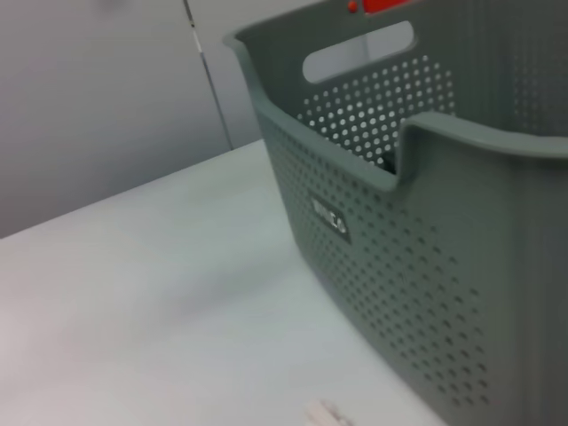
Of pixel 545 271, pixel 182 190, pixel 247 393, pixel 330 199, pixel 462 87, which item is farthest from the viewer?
pixel 182 190

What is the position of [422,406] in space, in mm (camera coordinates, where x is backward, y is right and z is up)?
(-321, 79, -113)

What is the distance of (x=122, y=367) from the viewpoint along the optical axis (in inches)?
16.33

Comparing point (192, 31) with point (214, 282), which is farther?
point (192, 31)

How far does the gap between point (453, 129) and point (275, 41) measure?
30.2 centimetres

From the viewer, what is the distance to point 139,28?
729 mm

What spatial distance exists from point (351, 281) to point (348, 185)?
87 mm

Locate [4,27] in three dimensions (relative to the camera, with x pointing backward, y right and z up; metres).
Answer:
(-0.684, -0.359, 0.237)

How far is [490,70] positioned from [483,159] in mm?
368

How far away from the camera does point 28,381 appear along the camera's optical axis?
427 millimetres

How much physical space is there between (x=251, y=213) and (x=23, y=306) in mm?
240

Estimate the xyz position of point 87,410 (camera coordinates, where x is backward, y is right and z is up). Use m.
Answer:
(-0.385, -0.143, -0.138)

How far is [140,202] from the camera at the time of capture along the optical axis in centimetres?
66.9

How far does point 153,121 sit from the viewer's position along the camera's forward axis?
788 mm

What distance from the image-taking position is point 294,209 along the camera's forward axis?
1.387 feet

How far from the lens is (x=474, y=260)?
8.02 inches

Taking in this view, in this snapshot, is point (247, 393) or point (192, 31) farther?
point (192, 31)

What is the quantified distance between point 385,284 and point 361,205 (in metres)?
0.047

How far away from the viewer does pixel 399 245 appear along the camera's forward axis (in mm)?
253

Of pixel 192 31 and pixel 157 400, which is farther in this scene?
pixel 192 31

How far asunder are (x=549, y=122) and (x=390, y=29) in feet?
1.033

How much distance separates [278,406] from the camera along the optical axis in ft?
1.140

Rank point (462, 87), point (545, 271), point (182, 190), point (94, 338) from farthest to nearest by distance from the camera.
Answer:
point (182, 190), point (462, 87), point (94, 338), point (545, 271)
